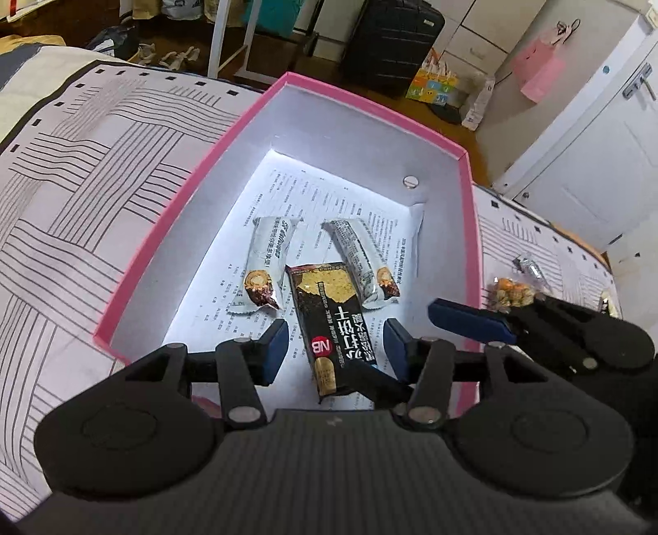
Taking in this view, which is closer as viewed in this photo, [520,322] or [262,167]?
[520,322]

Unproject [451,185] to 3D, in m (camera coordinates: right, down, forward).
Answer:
(0.124, -0.071, 0.298)

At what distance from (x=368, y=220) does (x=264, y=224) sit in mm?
126

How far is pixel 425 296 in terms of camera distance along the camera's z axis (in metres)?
0.273

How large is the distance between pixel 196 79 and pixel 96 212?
27.8 cm

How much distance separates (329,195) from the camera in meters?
0.345

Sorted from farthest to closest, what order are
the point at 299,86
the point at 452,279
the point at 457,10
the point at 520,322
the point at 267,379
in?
the point at 457,10, the point at 299,86, the point at 452,279, the point at 520,322, the point at 267,379

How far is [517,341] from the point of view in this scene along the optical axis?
13.5 centimetres

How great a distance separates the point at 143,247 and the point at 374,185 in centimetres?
27.9

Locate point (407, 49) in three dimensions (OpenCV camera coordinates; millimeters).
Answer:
(348, -946, 1163)

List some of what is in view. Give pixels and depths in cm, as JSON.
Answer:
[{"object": "pink box", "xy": [197, 181], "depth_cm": 18.3}, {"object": "small silver sweet", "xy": [528, 264], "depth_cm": 37.8}, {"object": "black cracker packet", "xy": [329, 325], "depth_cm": 25.1}]

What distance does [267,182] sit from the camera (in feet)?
1.072

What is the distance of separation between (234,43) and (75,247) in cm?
112.8

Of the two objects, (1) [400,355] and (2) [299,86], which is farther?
(2) [299,86]

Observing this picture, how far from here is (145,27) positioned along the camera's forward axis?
1.019m

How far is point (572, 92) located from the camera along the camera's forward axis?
82.6cm

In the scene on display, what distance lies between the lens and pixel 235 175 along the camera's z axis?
0.857 feet

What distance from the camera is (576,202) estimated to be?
120.3 cm
